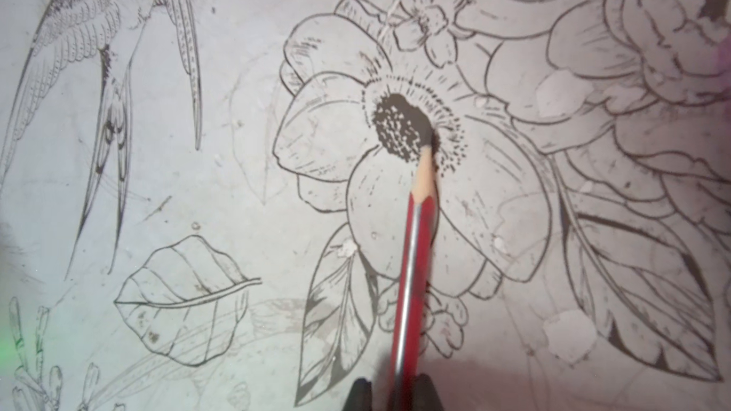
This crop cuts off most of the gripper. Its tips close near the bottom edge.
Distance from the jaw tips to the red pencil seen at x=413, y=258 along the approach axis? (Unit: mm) about 19 millimeters
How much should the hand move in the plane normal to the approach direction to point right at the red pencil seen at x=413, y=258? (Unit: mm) 6 millimeters right; 29 millimeters up
